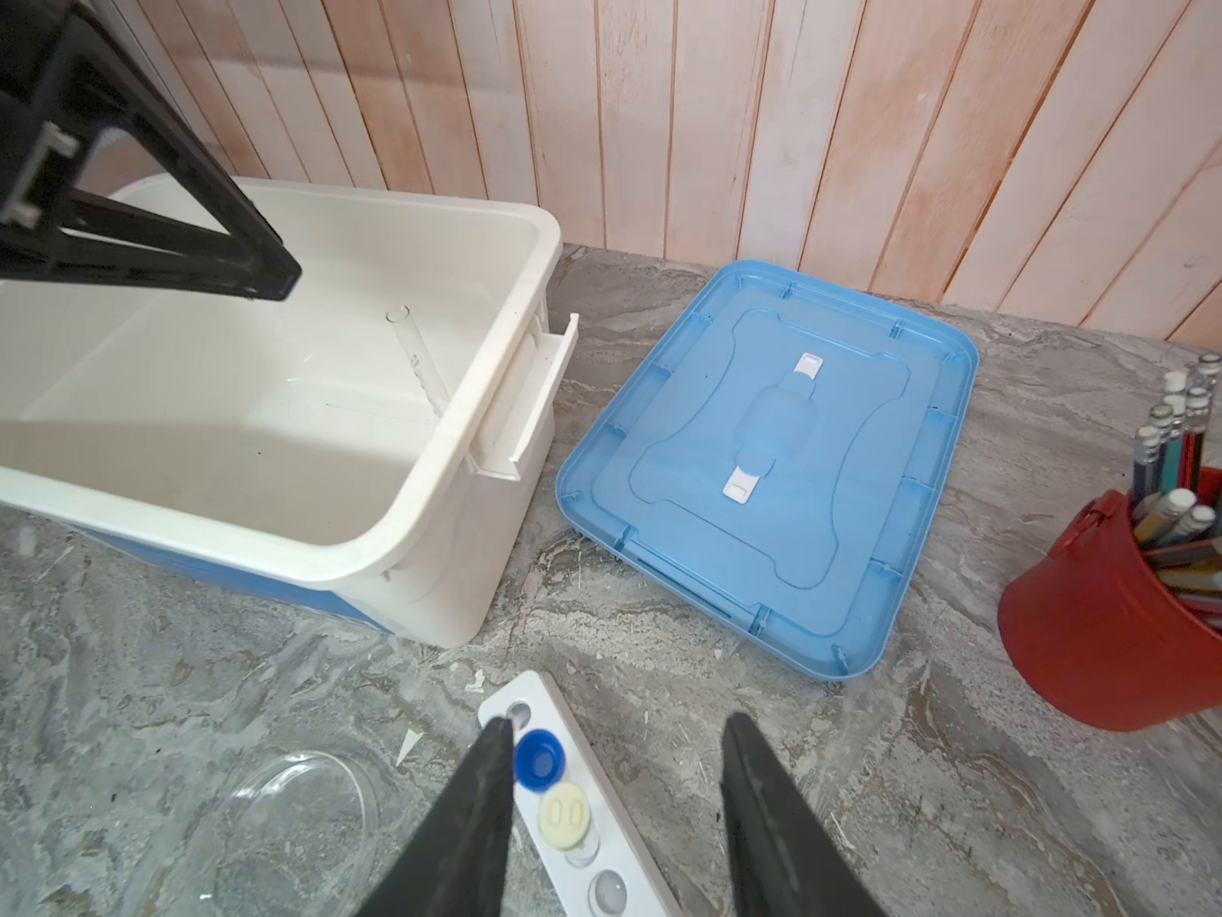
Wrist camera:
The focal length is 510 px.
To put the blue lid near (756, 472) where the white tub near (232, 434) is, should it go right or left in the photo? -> left
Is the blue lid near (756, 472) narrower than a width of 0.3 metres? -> yes
